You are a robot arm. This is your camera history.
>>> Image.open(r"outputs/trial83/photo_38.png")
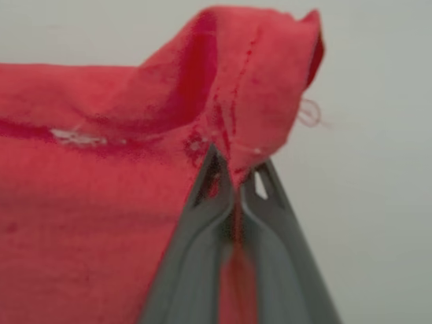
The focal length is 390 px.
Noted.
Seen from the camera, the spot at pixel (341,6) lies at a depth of 31.1 cm.
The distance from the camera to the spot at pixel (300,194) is 38.6 cm.
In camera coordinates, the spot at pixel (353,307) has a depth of 42.9 cm.
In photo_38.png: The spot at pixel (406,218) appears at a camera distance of 37.6 cm.
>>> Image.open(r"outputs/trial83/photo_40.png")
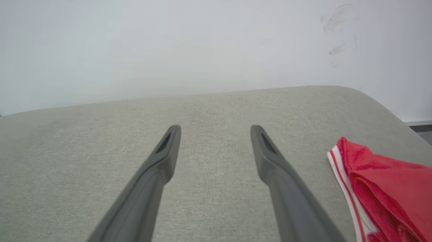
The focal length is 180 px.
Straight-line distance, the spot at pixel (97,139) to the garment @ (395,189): 41.6 cm.
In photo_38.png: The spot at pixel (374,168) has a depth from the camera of 36.3 cm.
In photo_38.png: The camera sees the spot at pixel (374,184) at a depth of 36.8 cm.
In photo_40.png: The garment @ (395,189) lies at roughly 15.7 cm from the camera.
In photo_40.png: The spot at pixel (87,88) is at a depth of 64.1 cm.
